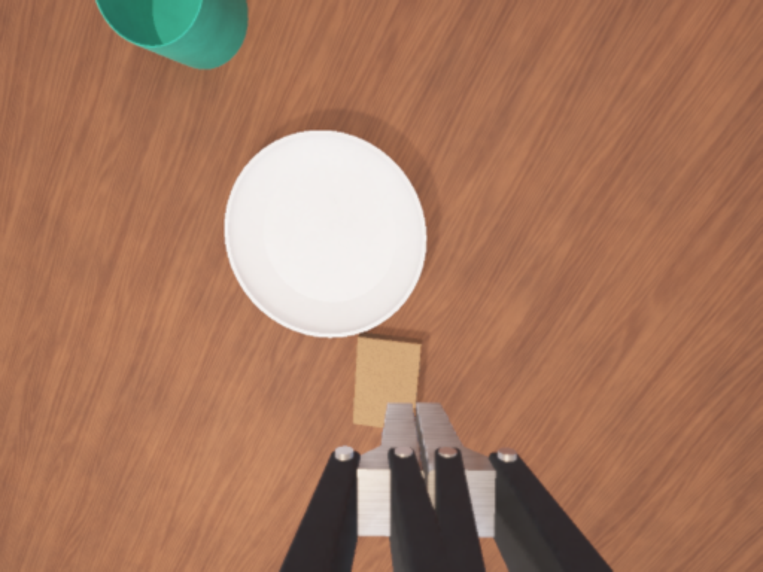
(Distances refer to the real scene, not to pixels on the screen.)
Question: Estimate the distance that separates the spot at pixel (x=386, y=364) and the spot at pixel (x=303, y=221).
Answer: 0.161 m

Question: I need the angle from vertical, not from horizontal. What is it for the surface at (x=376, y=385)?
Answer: 90 degrees

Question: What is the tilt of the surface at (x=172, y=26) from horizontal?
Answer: 0 degrees

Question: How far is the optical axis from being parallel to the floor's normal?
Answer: 16 degrees

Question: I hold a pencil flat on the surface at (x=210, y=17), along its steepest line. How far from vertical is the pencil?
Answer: 0 degrees

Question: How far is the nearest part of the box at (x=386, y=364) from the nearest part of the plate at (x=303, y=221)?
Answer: 0.010 m

